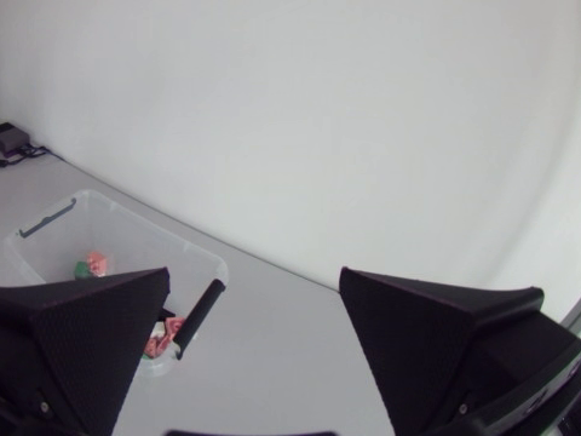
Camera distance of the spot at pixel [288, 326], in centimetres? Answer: 52.3 cm.
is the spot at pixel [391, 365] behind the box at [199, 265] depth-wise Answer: No.
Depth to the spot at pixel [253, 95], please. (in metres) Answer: 0.497 m.
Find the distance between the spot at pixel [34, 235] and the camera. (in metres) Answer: 0.268 m.
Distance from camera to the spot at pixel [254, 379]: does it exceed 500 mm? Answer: No.
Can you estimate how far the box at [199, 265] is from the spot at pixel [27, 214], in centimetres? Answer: 51.5 cm.
